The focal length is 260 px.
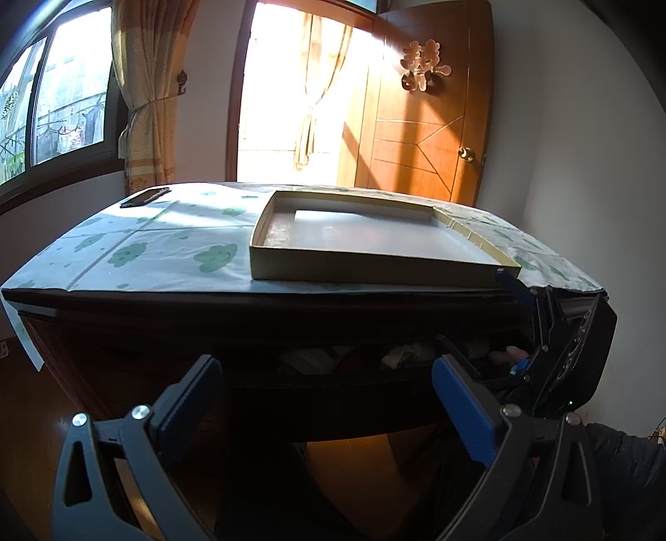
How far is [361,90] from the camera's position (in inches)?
44.56

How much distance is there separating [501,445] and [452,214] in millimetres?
585

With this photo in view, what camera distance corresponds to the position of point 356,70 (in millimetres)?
1105

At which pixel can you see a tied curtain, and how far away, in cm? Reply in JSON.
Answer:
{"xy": [146, 104], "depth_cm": 58.7}

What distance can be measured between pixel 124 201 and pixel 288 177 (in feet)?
7.677

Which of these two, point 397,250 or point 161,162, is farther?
point 161,162

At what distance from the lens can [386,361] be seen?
21.1 centimetres

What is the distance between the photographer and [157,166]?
736 millimetres

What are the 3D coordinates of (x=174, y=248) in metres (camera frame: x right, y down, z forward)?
(-0.159, -0.039, 0.233)

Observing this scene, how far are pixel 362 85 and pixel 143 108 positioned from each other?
1.129m

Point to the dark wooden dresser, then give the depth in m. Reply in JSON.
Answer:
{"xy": [137, 345], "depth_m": 0.166}

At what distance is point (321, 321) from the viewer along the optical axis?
18.7 cm

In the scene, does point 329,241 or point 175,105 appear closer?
point 329,241

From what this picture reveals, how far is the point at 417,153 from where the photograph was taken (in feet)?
3.213

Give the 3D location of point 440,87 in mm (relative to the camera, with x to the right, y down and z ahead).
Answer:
(487, -840, 758)

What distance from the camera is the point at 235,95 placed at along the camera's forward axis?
2.682 ft

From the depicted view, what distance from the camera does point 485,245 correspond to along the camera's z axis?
0.945 feet

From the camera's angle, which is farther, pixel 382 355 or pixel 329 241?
pixel 329 241

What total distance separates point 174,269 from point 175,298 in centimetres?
4.6
